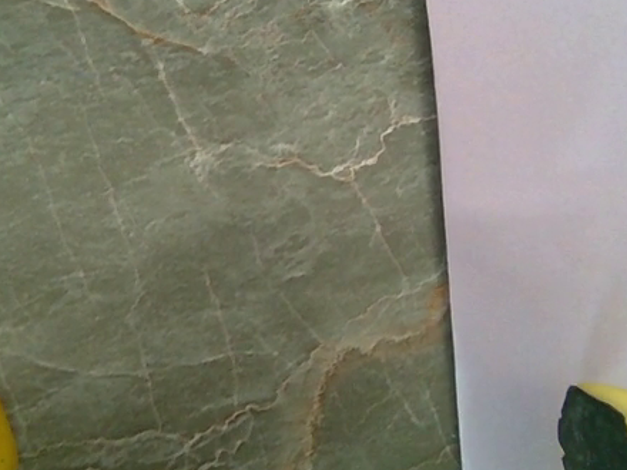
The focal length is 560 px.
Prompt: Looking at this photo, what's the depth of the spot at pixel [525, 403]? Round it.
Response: Approx. 0.11 metres.

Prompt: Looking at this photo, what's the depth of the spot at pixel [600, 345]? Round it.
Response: Approx. 0.11 metres.

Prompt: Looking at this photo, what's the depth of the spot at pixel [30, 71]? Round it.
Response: Approx. 0.09 metres.

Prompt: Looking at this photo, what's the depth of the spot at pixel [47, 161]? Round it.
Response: Approx. 0.09 metres.

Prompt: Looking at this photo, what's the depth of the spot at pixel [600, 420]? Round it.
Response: Approx. 0.09 metres.

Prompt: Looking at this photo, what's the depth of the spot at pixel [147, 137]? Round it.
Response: Approx. 0.10 metres.

